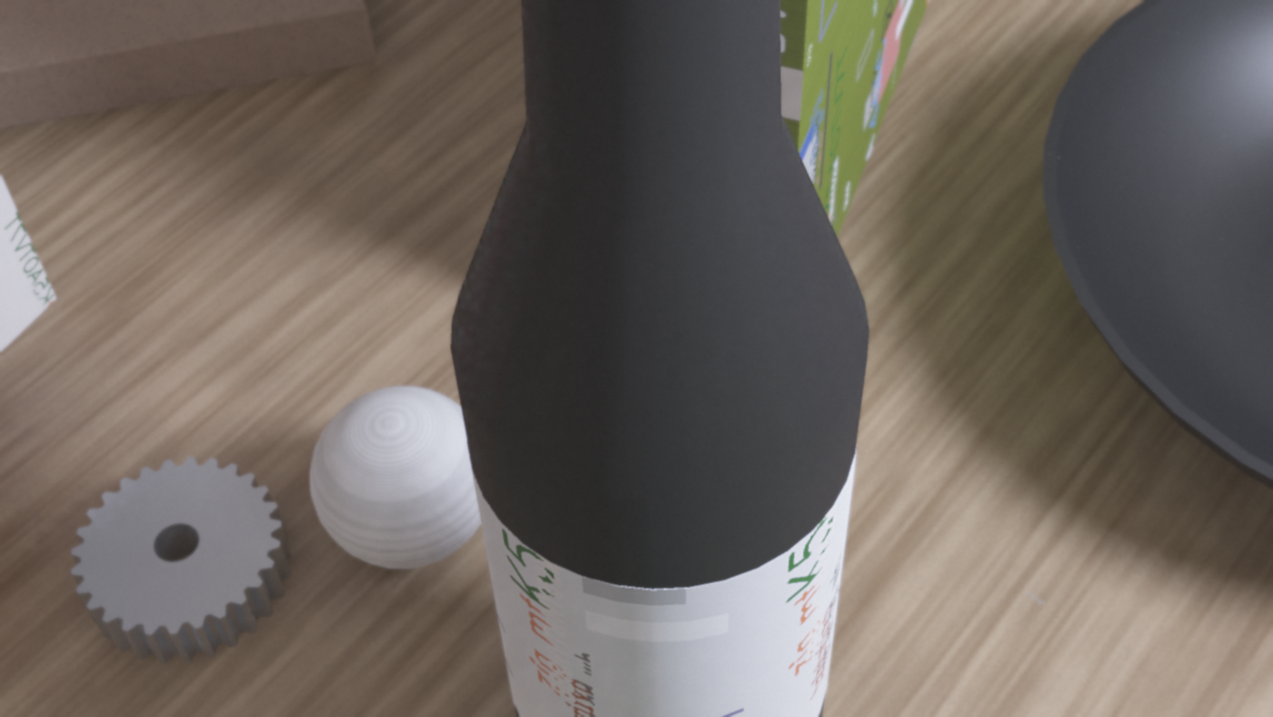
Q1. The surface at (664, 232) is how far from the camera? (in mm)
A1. 205mm.

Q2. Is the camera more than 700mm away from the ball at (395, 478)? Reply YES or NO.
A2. NO.

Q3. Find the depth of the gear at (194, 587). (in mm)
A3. 365mm.

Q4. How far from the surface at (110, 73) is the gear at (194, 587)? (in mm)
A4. 170mm.

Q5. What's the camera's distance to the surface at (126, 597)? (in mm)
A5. 364mm.

